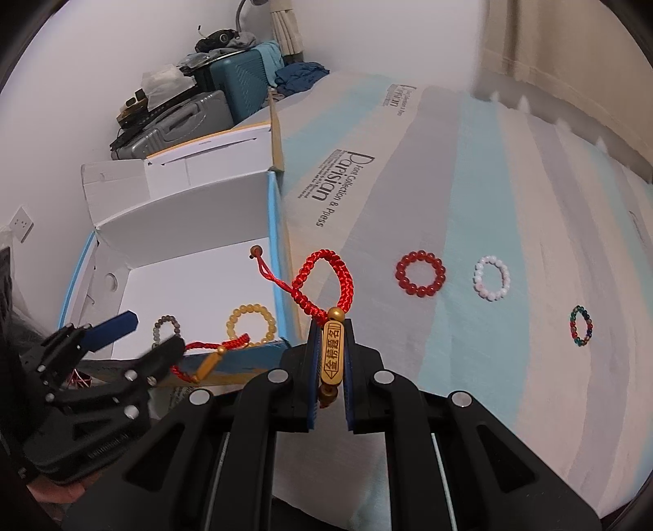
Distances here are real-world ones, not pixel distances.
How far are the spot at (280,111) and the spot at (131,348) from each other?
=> 33.9 inches
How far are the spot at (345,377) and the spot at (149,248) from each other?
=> 16.8 inches
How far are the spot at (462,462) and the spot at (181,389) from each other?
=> 13.2 inches
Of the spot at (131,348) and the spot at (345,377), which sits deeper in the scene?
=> The spot at (131,348)
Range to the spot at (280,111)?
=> 30.7 inches
